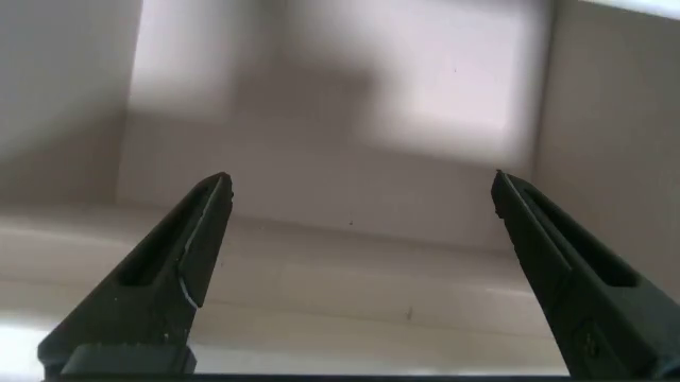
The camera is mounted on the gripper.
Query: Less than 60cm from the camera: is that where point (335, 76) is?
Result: yes
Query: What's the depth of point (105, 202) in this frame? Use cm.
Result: Point (105, 202) sits about 28.2cm away.
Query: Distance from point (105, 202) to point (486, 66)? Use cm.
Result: It comes to 34.0cm.
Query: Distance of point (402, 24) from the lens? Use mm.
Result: It's about 288mm away.
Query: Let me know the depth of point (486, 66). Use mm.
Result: 297mm, roughly.
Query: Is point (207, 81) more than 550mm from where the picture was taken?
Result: no
